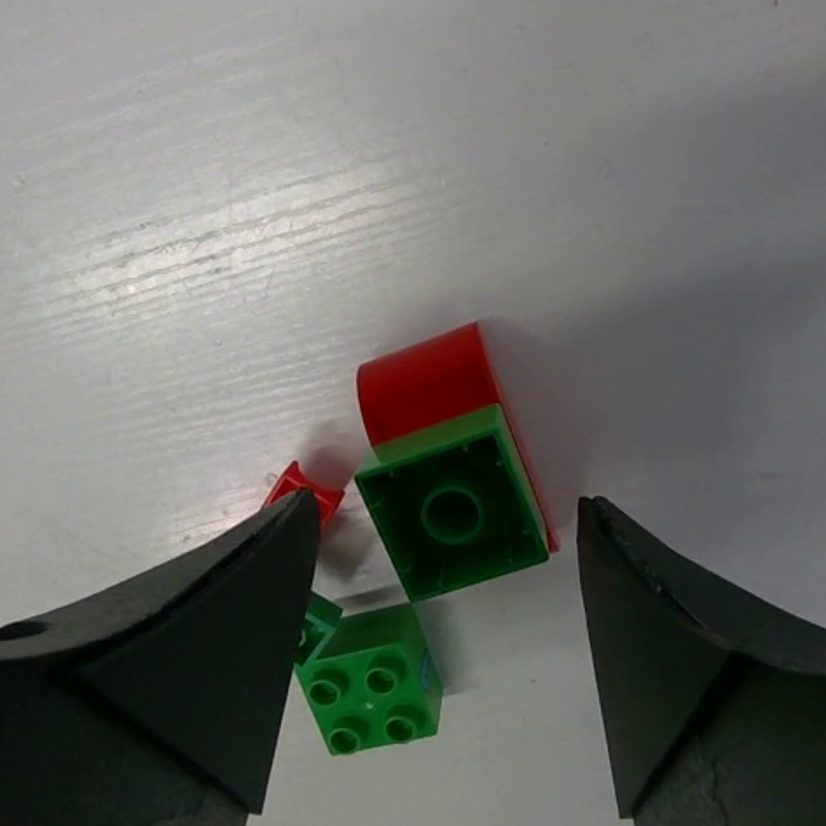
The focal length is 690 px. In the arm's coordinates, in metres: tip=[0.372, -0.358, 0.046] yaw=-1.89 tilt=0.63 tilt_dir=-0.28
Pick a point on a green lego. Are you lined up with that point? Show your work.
Green lego: at (446, 489)
Going straight down, the gripper lands at: (445, 504)
Gap right in the image ≈ 0.001 m
Gap up in the image ≈ 0.008 m
Image right, in the arm's axes = (cos(yaw), sin(yaw)) = (cos(-1.89), sin(-1.89)) = (-0.314, -0.949)
Image up, in the arm's axes = (-sin(yaw), cos(yaw)) = (0.949, -0.314)
Move = gap right × image right + gap up × image up = 0.001 × (-0.314, -0.949) + 0.008 × (0.949, -0.314) = (0.007, -0.003) m
Goal = tip + move = (0.372, -0.358) + (0.007, -0.003) = (0.379, -0.361) m
Distance to move = √(0.007² + (-0.003)²) = 0.008 m
Lined up (within 0.02 m)? 0.008 < 0.02, so yes
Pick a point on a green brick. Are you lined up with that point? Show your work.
Green brick: at (322, 619)
Going straight down, the gripper lands at: (445, 504)
Gap right in the image ≈ -0.031 m
Gap up in the image ≈ -0.033 m
Image right, in the arm's axes = (cos(yaw), sin(yaw)) = (cos(-1.89), sin(-1.89)) = (-0.314, -0.949)
Image up, in the arm's axes = (-sin(yaw), cos(yaw)) = (0.949, -0.314)
Move = gap right × image right + gap up × image up = -0.031 × (-0.314, -0.949) + (-0.033) × (0.949, -0.314) = (-0.022, 0.040) m
Goal = tip + move = (0.372, -0.358) + (-0.022, 0.040) = (0.350, -0.318) m
Distance to move = √((-0.022)² + 0.040²) = 0.046 m
Lined up (within 0.02 m)? 0.046 ≥ 0.02, so no
